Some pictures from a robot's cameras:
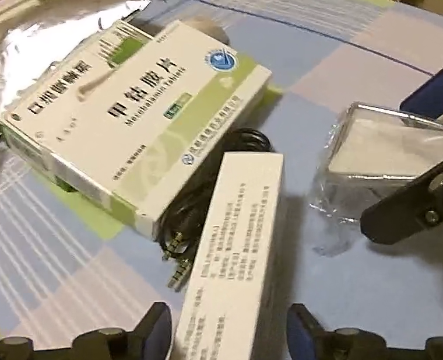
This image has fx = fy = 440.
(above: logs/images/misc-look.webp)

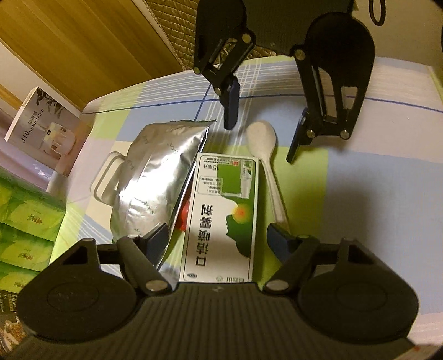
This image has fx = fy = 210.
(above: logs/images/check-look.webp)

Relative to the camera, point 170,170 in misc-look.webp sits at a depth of 19.3 cm.
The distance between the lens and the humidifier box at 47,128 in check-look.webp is 29.6 cm.
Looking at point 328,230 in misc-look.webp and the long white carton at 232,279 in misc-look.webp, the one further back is point 328,230 in misc-look.webp.
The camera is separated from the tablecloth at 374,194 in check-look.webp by 13.5 cm.
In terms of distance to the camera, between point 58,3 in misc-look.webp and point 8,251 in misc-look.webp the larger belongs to point 58,3 in misc-look.webp.
